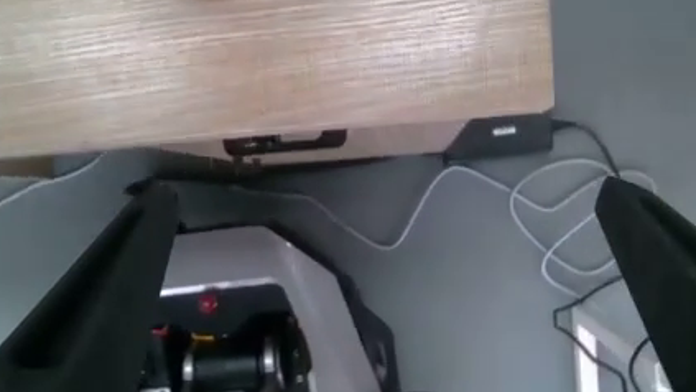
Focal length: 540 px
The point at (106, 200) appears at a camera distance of 115.3 centimeters.
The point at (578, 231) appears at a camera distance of 108.8 centimeters.
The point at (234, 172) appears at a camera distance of 113.2 centimeters.
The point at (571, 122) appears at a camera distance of 109.2 centimeters.
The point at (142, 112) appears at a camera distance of 37.8 centimeters.
